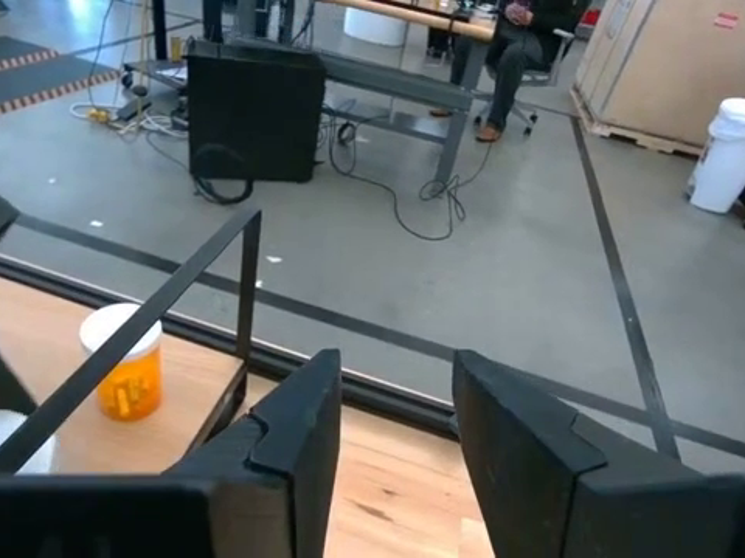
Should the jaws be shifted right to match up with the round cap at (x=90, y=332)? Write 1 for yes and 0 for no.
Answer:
0
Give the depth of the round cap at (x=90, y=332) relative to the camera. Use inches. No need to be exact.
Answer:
12 inches.
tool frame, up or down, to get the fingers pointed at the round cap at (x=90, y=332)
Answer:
Down.
